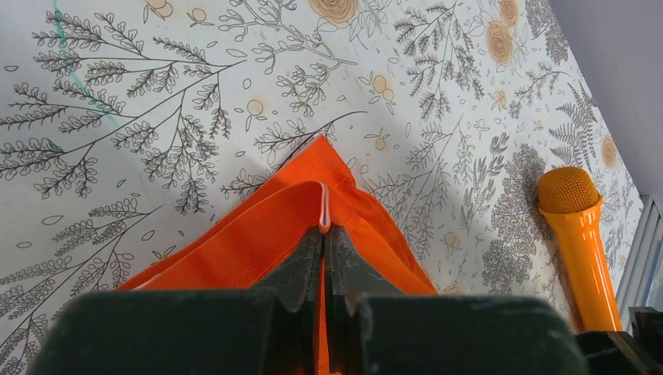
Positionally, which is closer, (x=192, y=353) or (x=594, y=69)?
(x=192, y=353)

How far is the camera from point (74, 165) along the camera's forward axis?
14.7 cm

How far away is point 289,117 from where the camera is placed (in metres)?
0.201

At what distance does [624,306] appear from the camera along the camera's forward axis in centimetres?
42.1

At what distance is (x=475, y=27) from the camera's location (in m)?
0.296

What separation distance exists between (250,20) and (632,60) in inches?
16.75

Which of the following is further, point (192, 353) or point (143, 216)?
point (143, 216)

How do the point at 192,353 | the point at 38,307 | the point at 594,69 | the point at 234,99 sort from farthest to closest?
the point at 594,69, the point at 234,99, the point at 38,307, the point at 192,353

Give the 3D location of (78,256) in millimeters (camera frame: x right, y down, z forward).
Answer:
(-111, 30, 146)

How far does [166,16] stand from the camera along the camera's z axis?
6.66 inches

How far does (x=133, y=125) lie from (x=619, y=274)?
0.545m

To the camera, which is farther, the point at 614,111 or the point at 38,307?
the point at 614,111

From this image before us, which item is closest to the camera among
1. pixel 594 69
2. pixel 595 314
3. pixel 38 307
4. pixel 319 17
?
pixel 38 307

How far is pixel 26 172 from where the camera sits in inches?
5.46

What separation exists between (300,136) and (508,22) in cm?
25.8

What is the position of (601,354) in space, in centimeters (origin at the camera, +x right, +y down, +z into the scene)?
(14.9, 9.2, 18.2)

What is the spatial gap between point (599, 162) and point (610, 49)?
0.428ft

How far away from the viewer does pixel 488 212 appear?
29.2cm

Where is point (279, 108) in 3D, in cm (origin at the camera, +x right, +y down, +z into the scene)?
(-3.0, -4.6, 19.8)

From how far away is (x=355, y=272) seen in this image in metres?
0.088

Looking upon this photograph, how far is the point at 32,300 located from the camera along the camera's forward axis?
0.450 feet

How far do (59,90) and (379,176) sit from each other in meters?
0.178

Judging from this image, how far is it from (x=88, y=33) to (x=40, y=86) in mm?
32
